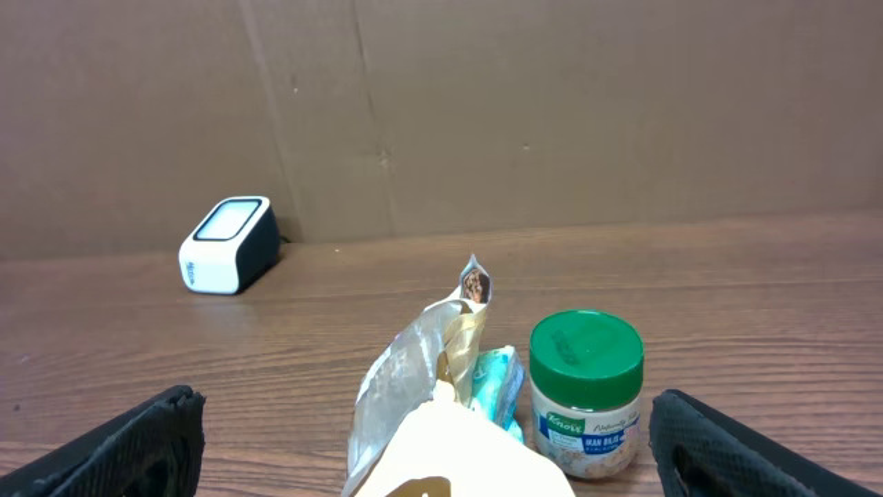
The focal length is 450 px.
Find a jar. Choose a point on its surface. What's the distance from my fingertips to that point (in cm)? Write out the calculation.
Where the fingertips would meet: pixel (436, 410), depth: about 9.5 cm
Jar: pixel (587, 345), depth: about 26.2 cm
Forward = object depth - fingertip depth = 26.2 - 9.5 = 16.7 cm
Right of the fingertips: about 8.8 cm
Down from the fingertips: about 2.4 cm
Total distance = sqrt(forward^2 + right^2 + down^2) = sqrt(16.7^2 + 8.8^2 + 2.4^2) = 19.0 cm
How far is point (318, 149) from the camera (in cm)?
62.7
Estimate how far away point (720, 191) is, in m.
0.57
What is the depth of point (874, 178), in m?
0.54
